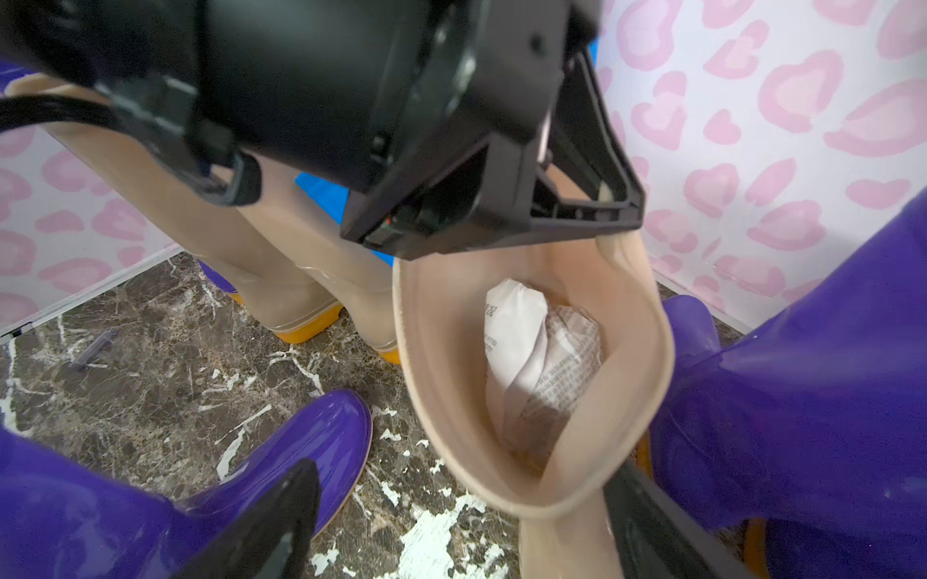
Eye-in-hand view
The distance separating the purple rain boot at (82, 525) from the fingertips is 14.4 cm.
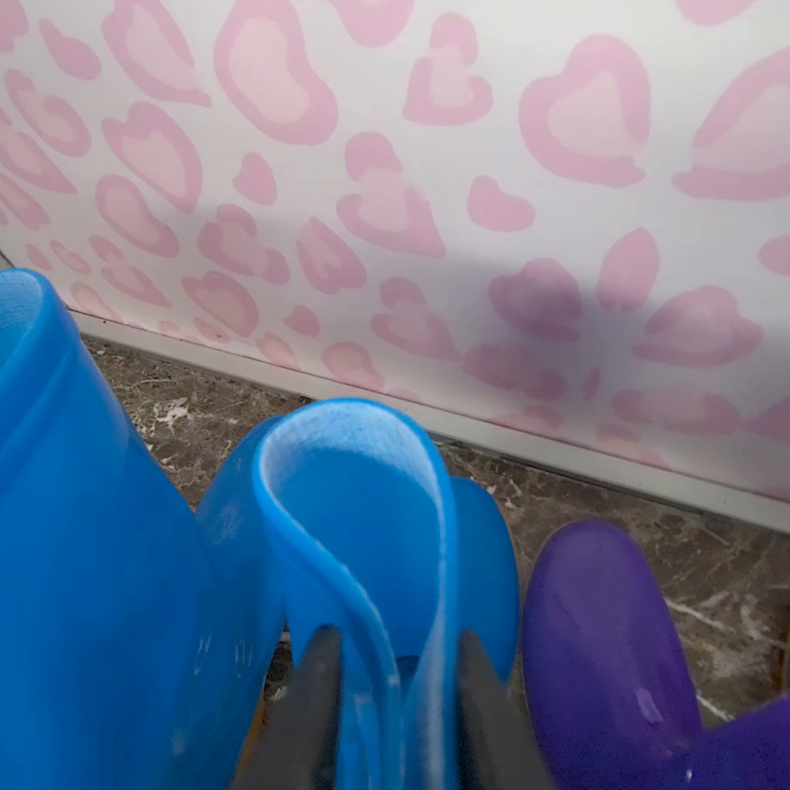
The distance separating the purple rain boot at (609, 691) from the fingertips is 22.4 cm.
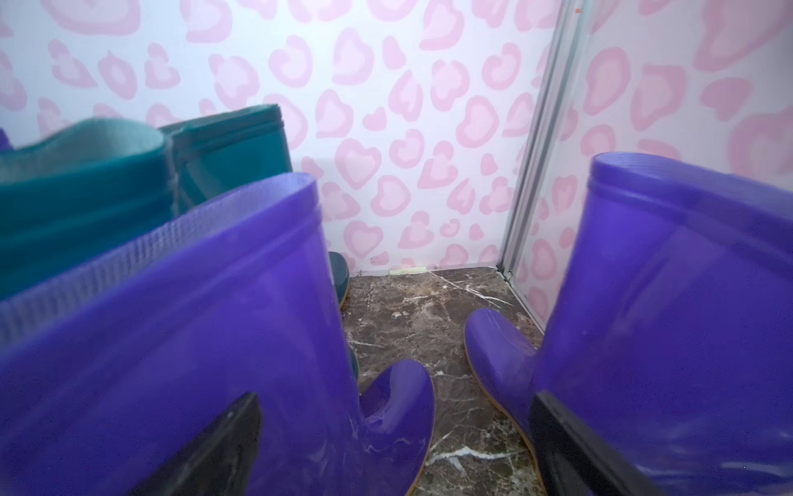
The distance separating the purple rain boot at (692, 269) from the fingertips is 17.0 cm.
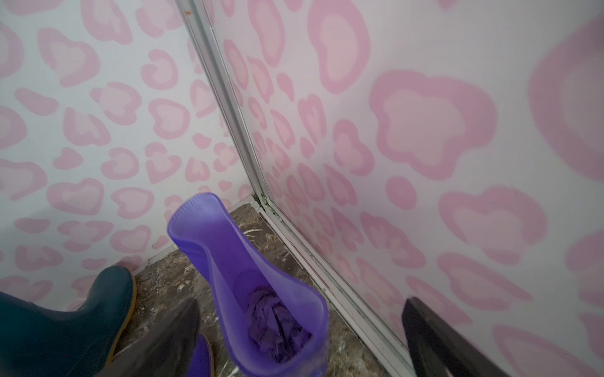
The distance separating the teal boot from the fingertips is 41.2 cm.
